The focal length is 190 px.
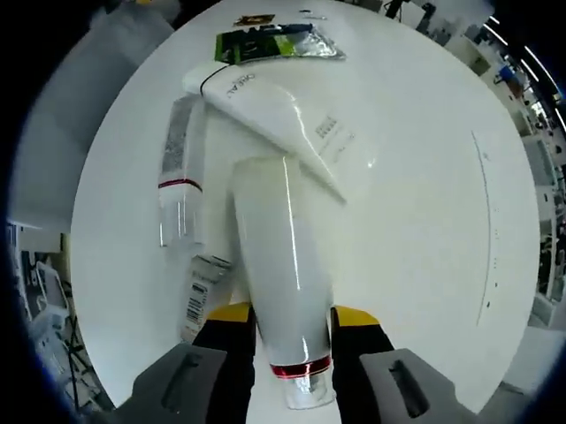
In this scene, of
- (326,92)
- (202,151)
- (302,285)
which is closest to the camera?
(302,285)

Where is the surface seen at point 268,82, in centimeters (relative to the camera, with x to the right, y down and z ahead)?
(-2.1, -11.1, 11.9)

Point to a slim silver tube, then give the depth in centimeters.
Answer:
(177, 177), 9.9 centimeters

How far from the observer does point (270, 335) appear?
0.282 ft

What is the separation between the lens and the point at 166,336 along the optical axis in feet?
0.37

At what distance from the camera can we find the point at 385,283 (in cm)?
13.1

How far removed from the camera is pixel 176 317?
116 millimetres

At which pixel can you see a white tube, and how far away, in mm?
[274, 110], 118 mm

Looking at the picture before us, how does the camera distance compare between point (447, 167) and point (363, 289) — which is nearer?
point (363, 289)

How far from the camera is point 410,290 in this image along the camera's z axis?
132mm

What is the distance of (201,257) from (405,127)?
0.22 m

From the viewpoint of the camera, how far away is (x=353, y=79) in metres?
0.16

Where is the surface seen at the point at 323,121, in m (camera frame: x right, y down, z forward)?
(0.022, -0.076, 0.128)

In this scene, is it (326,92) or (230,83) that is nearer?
(230,83)

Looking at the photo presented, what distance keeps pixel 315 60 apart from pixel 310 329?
0.25m

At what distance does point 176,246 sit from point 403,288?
0.614 ft

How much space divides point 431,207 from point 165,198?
21.6 cm

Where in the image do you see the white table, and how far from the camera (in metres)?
(424,230), 0.140 metres

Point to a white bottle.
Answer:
[283, 256]

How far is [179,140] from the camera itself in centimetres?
10.2

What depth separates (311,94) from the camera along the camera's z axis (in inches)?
5.84
